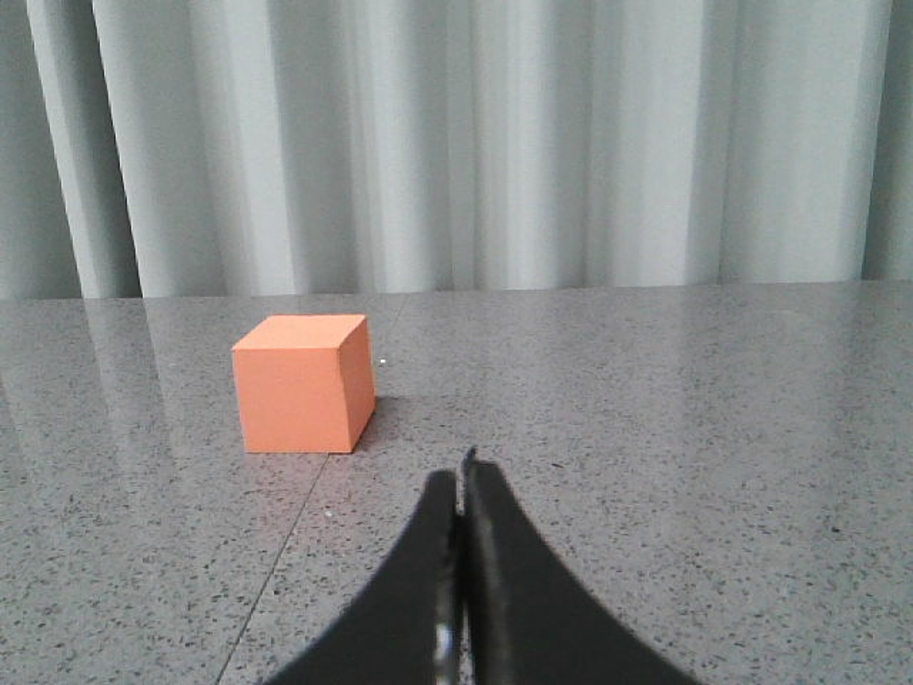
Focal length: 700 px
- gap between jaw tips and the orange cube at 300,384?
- The distance from the fingertips to the orange cube at 300,384 is 27.7 centimeters.
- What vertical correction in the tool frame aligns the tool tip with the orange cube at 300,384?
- The TCP, moving up or down in the gripper's own frame to center on the orange cube at 300,384, needs to go 9.2 centimeters down.
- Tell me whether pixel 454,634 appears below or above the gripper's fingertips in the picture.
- Pixel 454,634 appears below the gripper's fingertips in the picture.
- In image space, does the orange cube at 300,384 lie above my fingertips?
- Yes.
